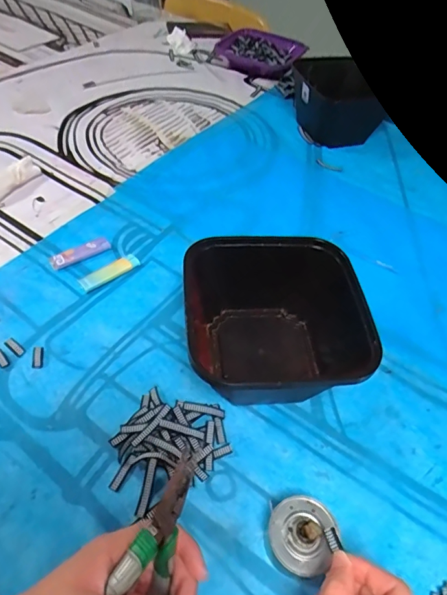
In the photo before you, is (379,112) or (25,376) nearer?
(25,376)

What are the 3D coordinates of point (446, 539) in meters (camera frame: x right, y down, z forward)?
(0.207, 0.225, 0.402)

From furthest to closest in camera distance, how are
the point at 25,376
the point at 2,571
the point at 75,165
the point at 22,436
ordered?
the point at 75,165 → the point at 25,376 → the point at 22,436 → the point at 2,571

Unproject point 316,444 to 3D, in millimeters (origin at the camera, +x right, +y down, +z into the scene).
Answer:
(97, 153, 450)

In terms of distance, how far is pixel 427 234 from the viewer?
2.232 ft

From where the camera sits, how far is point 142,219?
0.648m

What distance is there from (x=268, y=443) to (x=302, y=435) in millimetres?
38

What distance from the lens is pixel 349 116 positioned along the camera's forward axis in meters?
0.796

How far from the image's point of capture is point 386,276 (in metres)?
0.603

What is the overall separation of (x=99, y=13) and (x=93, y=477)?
1378 millimetres

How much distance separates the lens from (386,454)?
0.445 m

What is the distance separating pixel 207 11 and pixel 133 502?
1.306m

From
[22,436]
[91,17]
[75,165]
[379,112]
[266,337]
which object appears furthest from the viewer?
[91,17]

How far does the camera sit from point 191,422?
0.442 metres

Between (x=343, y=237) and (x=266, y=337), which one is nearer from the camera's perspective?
(x=266, y=337)

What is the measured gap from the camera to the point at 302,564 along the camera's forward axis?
1.176 ft

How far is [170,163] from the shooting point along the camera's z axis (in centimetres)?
75.0

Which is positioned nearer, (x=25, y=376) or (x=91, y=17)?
(x=25, y=376)

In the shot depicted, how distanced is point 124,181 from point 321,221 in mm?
326

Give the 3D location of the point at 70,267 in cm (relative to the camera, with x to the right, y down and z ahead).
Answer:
(-20.3, -4.0, 57.5)

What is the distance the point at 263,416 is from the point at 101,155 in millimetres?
532

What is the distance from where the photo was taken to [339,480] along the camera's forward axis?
42.5 centimetres

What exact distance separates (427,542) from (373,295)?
11.34 inches
